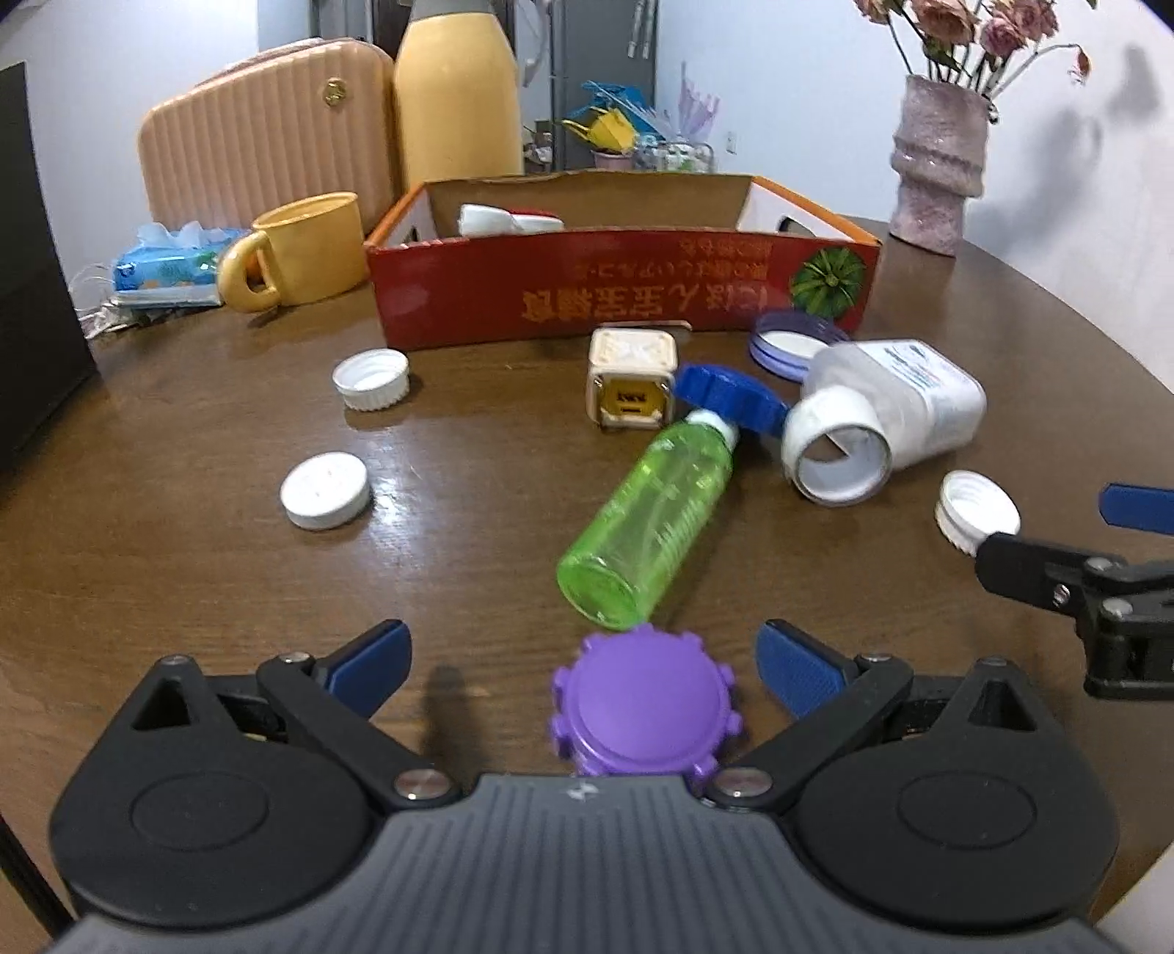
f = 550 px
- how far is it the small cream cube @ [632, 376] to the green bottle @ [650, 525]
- 8.9 centimetres
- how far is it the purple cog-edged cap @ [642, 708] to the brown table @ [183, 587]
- 19.3 centimetres
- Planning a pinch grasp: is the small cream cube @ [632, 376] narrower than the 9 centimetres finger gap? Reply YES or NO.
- YES
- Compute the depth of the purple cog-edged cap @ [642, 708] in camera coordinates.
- 12.4 centimetres
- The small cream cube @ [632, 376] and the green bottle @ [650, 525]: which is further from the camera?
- The small cream cube
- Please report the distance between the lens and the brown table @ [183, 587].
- 18.4 centimetres
